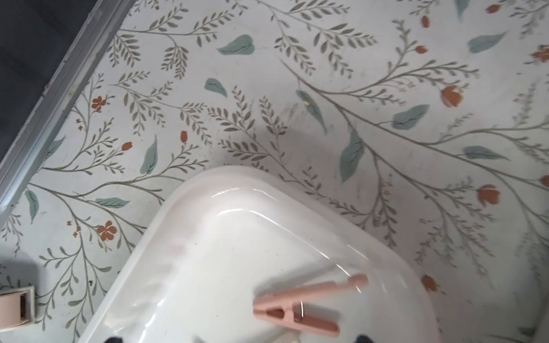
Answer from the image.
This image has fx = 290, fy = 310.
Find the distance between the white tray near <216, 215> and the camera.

21.5 cm

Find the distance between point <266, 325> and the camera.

20.6 cm

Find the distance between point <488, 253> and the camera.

22.2 cm

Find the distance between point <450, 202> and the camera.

22.9 cm

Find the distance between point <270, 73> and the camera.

24.8 cm

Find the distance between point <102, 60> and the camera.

25.1 cm

